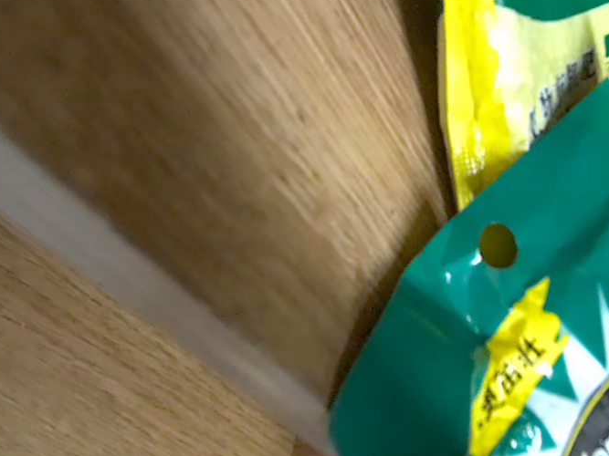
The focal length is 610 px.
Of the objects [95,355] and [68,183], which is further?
[95,355]

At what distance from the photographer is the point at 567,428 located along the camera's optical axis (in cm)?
9.7

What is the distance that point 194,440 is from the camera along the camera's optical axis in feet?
0.898

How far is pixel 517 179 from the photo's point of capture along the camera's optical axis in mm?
102

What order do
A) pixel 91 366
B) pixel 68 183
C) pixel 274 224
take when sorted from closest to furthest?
pixel 68 183 < pixel 274 224 < pixel 91 366

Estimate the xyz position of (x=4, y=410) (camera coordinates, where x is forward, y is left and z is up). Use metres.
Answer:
(0.218, 0.087, -0.050)

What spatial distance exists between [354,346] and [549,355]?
0.031 metres

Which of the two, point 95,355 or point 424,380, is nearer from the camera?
point 424,380

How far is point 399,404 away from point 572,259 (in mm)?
41

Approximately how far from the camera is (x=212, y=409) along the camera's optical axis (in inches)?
11.12

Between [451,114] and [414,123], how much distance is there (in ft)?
0.038

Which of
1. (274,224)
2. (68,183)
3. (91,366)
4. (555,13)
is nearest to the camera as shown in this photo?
(68,183)

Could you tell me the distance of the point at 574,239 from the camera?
10.3 centimetres

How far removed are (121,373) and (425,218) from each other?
0.166m

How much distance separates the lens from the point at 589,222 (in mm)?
106

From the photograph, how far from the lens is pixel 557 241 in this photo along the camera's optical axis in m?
0.101

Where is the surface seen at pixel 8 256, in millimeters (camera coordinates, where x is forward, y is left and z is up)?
(219, 90, -6)

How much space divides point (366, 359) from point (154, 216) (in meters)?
0.038

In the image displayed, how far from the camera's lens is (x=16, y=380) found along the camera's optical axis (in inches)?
8.66

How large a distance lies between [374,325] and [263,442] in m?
0.223

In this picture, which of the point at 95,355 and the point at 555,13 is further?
the point at 95,355

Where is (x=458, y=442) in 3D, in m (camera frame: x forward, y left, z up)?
(0.081, -0.020, -0.026)

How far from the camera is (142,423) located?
25.6 centimetres
